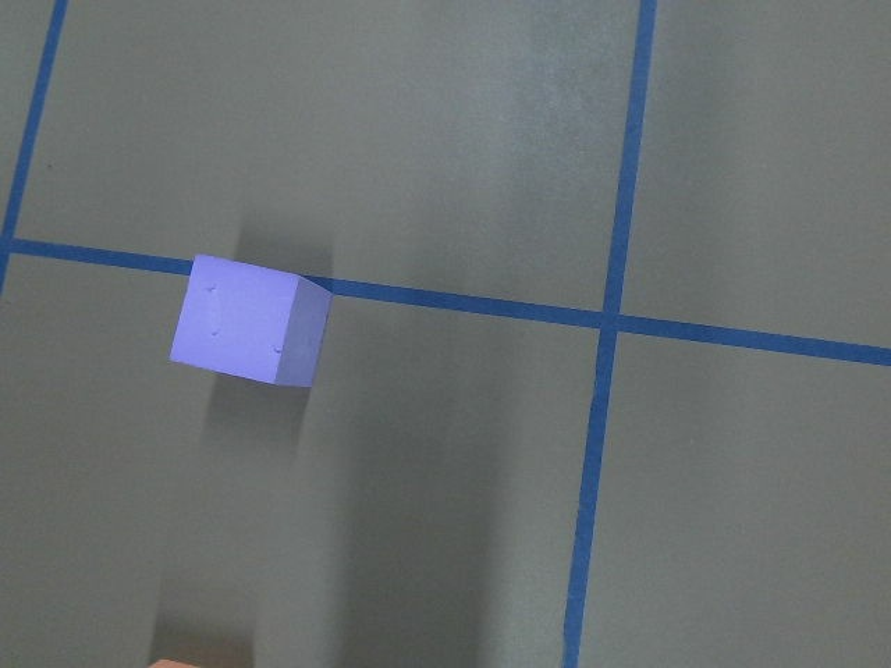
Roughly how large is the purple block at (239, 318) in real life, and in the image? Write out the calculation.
Real size ≈ 8.2 cm
Edges: (182, 306), (322, 337)
Size in pixels = √((322 - 182)² + (337 - 306)²) = 143 px
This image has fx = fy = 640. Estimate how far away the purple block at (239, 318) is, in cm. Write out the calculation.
Distance from the camera = focal length · real size / size in pixels = 640 · 8.2 / 143 = 36.7 cm
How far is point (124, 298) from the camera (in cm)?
41.8
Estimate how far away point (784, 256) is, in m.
0.374
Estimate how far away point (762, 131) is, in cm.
38.5
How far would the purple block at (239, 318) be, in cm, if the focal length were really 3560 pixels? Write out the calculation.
Distance from the camera = focal length · real size / size in pixels = 3560 · 8.2 / 143 = 204.1 cm
